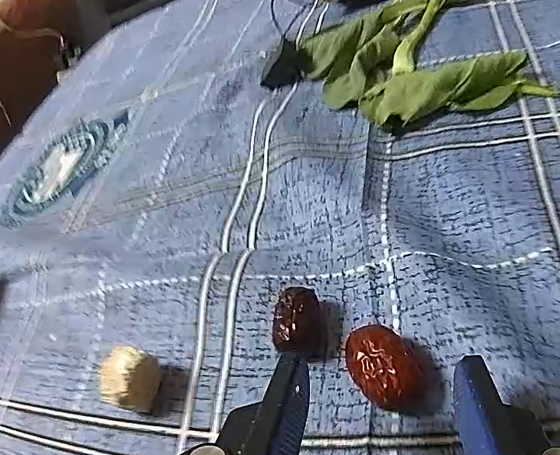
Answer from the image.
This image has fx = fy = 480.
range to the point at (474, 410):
8.8 cm.
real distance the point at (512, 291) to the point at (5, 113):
172.3 cm.
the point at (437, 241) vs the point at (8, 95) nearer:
The point at (437, 241).
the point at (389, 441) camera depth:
14.0 cm.
